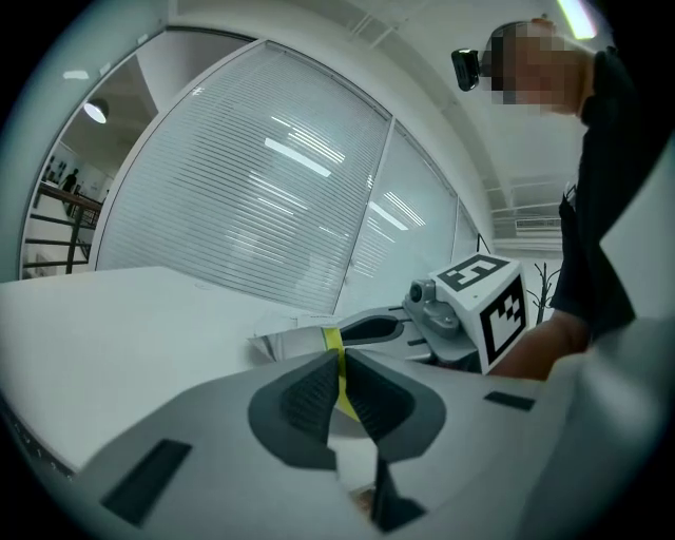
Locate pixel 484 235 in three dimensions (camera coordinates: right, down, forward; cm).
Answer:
(227.6, -54.1, 194.0)

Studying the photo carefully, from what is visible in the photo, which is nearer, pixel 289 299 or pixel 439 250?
pixel 289 299

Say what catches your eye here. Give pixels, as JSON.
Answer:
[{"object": "yellow-edged cover", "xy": [333, 344]}]

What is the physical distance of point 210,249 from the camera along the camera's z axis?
48.8cm

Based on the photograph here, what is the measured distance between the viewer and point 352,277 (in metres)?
0.790

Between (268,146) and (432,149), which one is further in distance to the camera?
(432,149)

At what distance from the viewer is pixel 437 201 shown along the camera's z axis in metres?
1.171

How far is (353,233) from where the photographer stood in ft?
2.563

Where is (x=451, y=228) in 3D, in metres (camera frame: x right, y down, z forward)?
(1.088, -0.404, 1.315)

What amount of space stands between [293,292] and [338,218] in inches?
15.59

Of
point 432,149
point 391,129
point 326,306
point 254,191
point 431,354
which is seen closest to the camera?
point 431,354

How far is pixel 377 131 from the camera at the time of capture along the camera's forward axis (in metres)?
0.829

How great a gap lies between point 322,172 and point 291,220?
28.6 centimetres

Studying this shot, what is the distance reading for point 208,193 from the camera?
46.2 centimetres

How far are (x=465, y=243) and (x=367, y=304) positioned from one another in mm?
1519

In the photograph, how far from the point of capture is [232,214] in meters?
0.517

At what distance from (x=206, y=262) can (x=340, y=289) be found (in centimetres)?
57.7

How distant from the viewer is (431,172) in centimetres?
114.0
